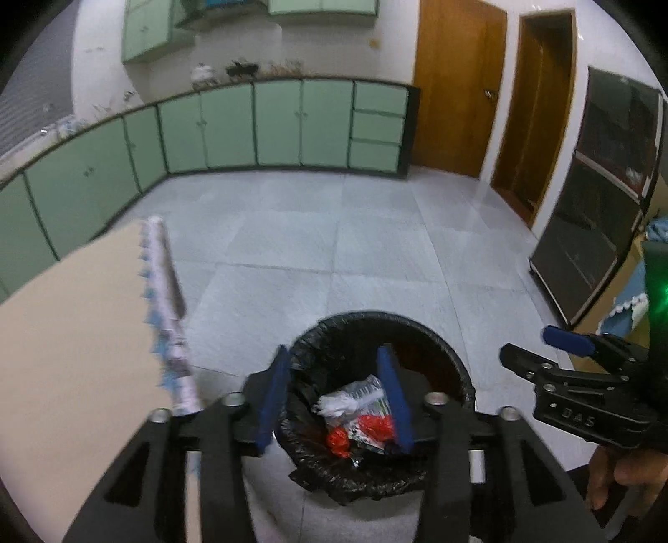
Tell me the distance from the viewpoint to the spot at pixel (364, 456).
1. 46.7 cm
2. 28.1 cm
1. 46.7 cm
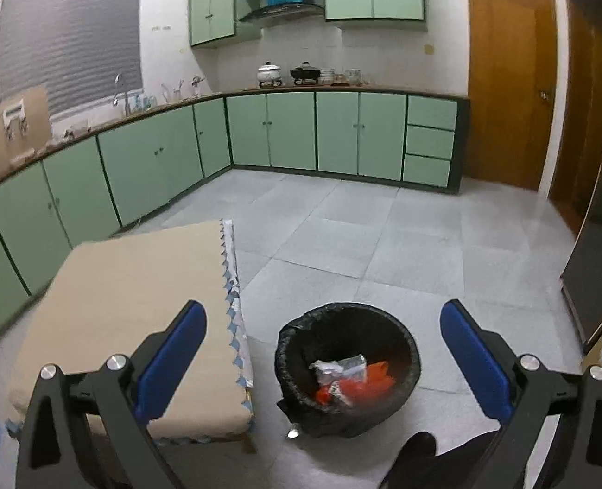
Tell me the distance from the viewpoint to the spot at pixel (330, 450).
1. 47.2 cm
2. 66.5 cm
2. 66.5 cm
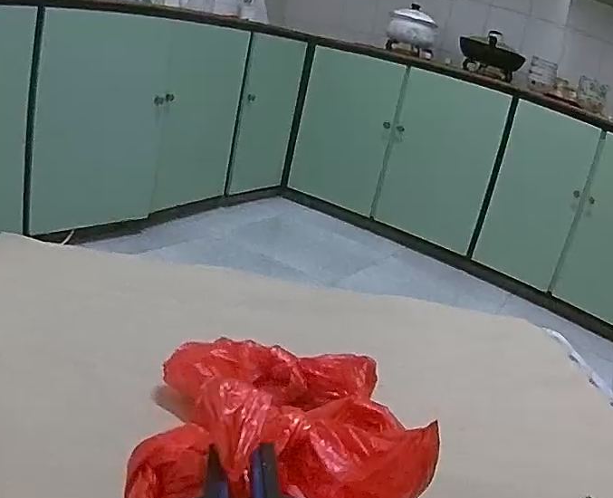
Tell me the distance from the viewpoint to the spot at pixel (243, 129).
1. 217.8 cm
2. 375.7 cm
1. 217.8 cm
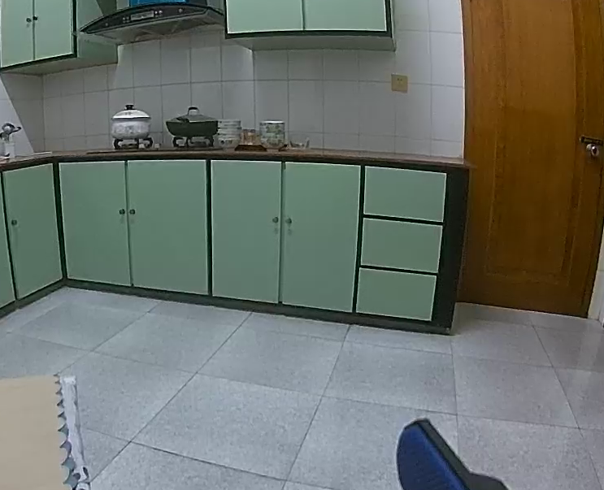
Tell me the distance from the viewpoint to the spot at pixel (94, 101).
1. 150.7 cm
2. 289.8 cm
2. 289.8 cm
